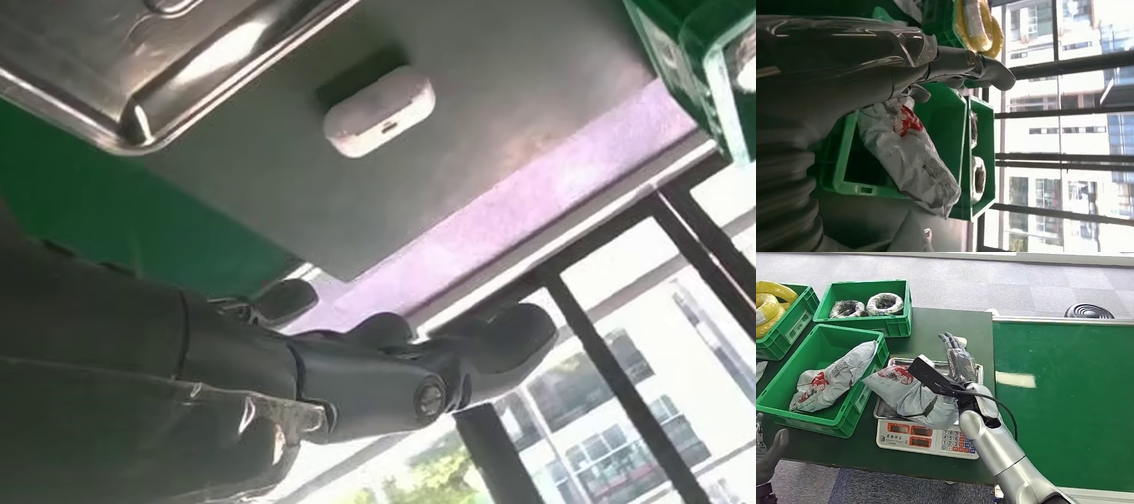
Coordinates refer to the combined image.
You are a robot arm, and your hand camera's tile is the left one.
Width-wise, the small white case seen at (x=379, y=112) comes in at 42mm.
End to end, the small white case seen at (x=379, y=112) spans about 86mm.
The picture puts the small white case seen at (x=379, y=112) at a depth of 461mm.
